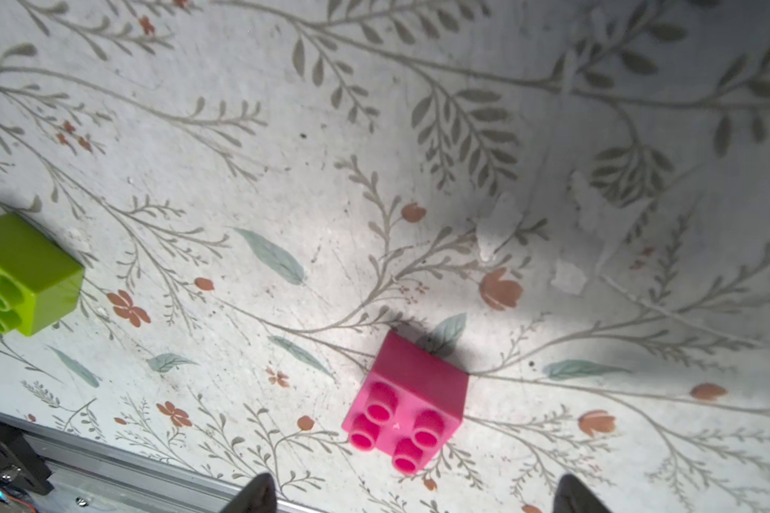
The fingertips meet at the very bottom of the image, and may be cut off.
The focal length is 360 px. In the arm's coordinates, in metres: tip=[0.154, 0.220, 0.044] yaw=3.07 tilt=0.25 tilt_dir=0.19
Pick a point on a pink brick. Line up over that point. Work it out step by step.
Pink brick: at (403, 418)
Going straight down, the gripper lands at: (434, 440)
Offset right in the image ≈ -0.011 m
Offset up in the image ≈ 0.001 m
Image right, in the arm's axes = (cos(yaw), sin(yaw)) = (cos(3.07), sin(3.07)) = (-0.997, 0.072)
Image up, in the arm's axes = (-sin(yaw), cos(yaw)) = (-0.072, -0.997)
Move = offset right × image right + offset up × image up = -0.011 × (-0.997, 0.072) + 0.001 × (-0.072, -0.997) = (0.011, -0.002) m
Target = tip + move = (0.154, 0.220) + (0.011, -0.002) = (0.165, 0.218) m
Length of the move = √(0.011² + (-0.002)²) = 0.011 m
Lined up before the move (within 0.02 m)? 0.011 < 0.02, so yes
